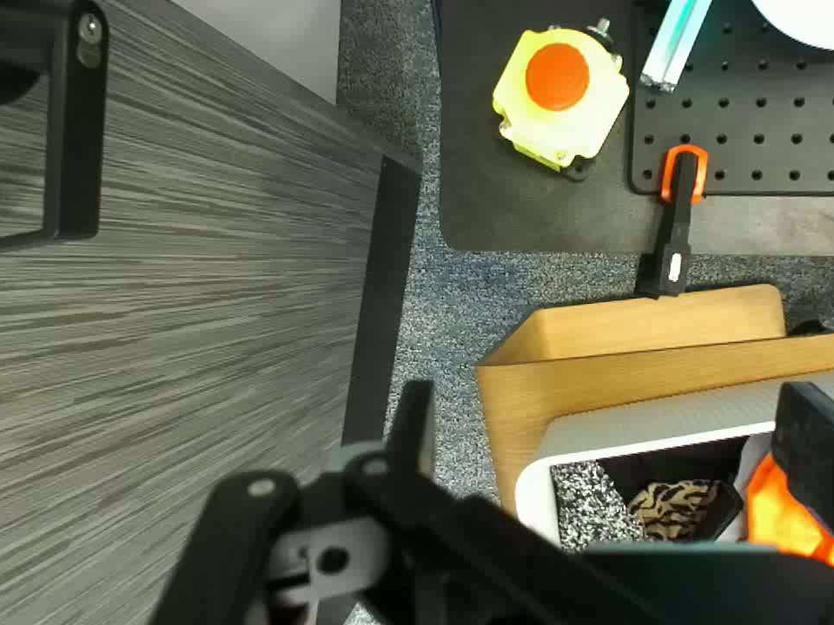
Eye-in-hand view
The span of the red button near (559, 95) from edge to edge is 0.045 m.
